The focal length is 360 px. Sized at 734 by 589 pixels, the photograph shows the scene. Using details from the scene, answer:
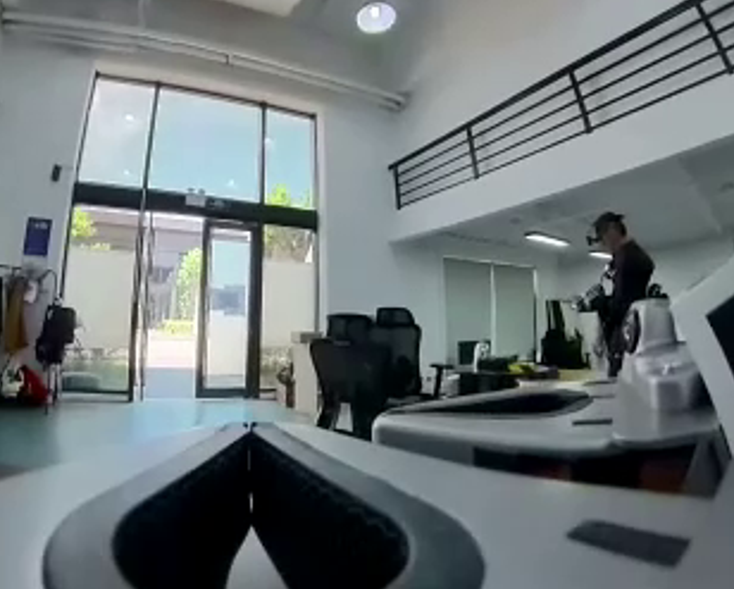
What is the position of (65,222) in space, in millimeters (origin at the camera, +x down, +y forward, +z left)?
(-773, 3121, 3448)

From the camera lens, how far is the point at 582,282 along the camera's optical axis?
7634 millimetres

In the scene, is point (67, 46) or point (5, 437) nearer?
point (5, 437)

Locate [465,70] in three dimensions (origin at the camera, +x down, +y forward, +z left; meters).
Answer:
(-3.183, 4.843, -1.626)

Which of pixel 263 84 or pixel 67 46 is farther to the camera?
pixel 263 84

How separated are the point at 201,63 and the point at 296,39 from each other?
5.552 feet

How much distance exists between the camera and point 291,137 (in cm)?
535.1

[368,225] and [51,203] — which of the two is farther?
[368,225]

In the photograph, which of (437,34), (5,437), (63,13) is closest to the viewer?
(5,437)

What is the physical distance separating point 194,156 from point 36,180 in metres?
2.202

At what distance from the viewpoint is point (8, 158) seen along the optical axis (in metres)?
2.626

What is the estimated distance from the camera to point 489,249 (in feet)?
24.242

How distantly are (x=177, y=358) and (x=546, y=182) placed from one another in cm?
501.2

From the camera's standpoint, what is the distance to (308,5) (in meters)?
4.581

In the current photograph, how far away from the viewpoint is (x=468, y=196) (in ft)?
16.186

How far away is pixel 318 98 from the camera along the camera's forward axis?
5.423m

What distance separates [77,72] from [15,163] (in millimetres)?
1574

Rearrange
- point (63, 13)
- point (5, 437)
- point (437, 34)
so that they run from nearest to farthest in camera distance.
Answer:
point (5, 437) < point (63, 13) < point (437, 34)

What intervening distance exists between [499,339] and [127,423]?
6.586m

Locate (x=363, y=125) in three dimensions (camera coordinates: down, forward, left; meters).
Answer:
(-2.904, 5.901, -0.051)

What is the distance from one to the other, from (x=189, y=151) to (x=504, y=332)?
6656 mm

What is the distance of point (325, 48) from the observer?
17.265 ft

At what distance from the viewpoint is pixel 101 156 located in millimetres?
3598
